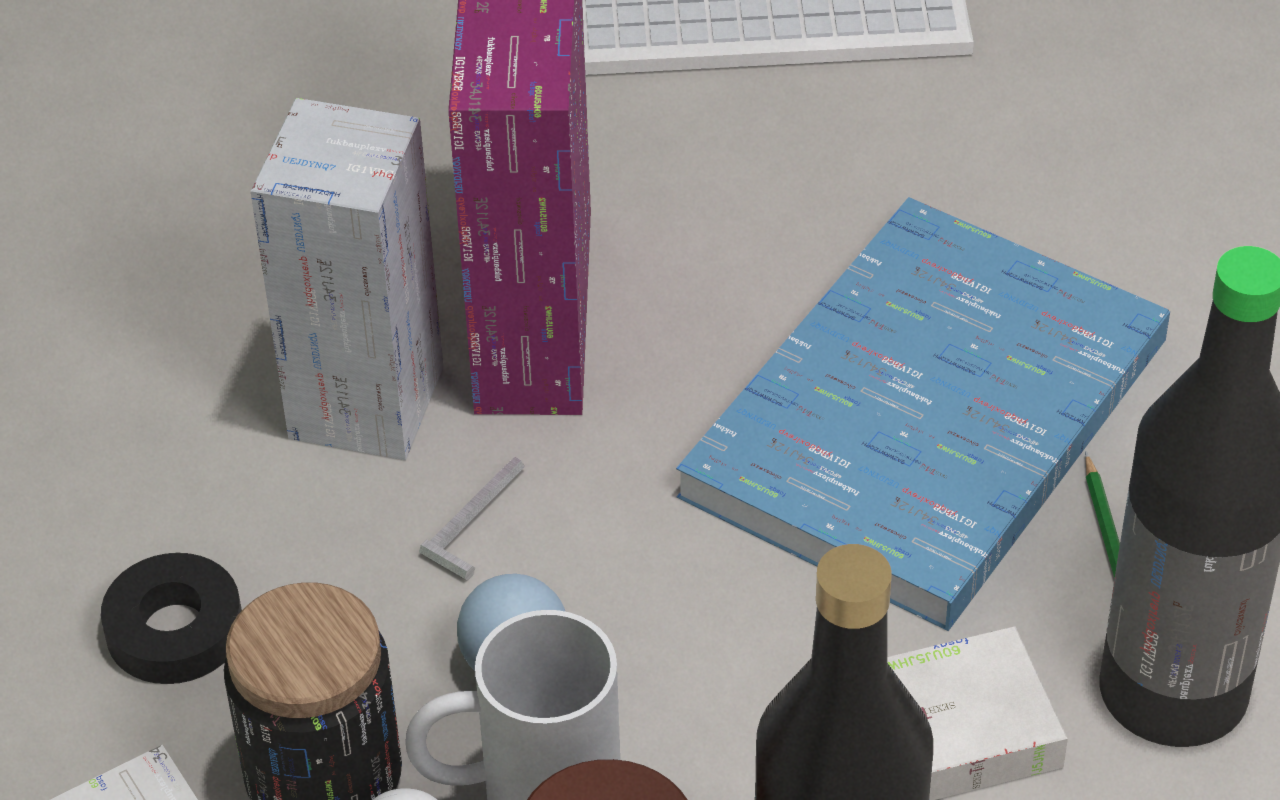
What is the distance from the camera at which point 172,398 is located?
1.707 meters

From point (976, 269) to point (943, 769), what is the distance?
0.345 meters

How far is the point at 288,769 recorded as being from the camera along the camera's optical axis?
1.465m

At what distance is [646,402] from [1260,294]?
17.99 inches

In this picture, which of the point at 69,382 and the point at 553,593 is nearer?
the point at 553,593

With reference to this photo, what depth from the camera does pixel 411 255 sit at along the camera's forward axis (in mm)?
1610

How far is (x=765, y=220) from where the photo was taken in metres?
1.793

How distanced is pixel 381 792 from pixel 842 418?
334 millimetres

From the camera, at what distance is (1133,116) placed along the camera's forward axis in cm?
184.8

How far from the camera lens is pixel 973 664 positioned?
1.541m

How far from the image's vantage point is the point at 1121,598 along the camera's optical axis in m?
1.492

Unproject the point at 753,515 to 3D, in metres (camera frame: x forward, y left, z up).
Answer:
(1.625, -0.060, -0.061)

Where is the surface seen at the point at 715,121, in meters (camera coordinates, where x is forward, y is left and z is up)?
(1.851, -0.045, 0.168)

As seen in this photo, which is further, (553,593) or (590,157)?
(590,157)

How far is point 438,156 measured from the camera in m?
1.834

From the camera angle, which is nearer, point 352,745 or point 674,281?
point 352,745

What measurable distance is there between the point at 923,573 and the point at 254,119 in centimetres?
53.6
